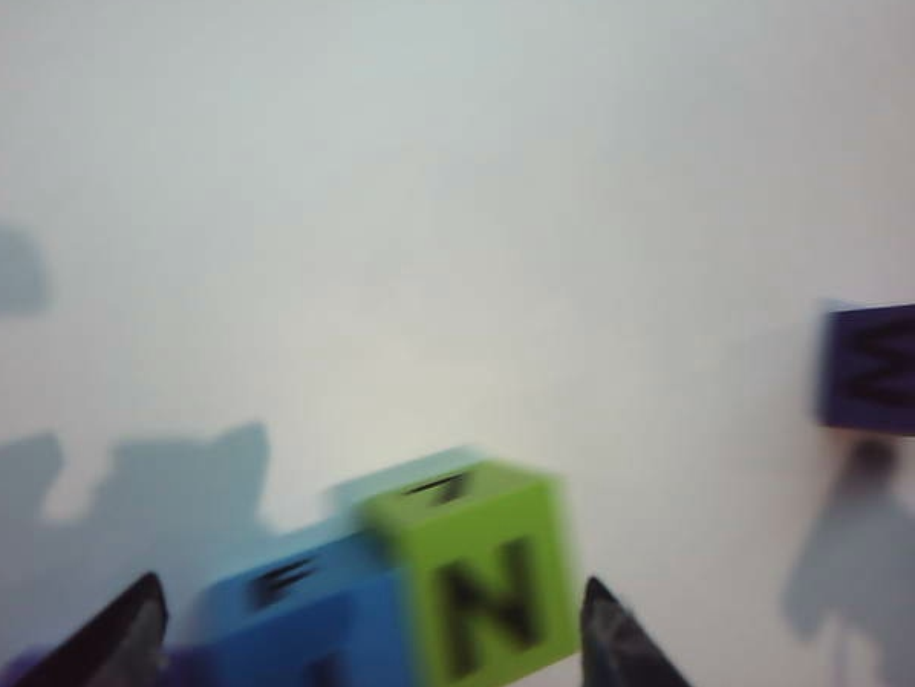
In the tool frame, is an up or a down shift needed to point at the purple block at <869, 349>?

down

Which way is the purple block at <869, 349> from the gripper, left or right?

right

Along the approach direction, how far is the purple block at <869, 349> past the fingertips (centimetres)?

18.5cm

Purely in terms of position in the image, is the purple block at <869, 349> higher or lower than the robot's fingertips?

higher

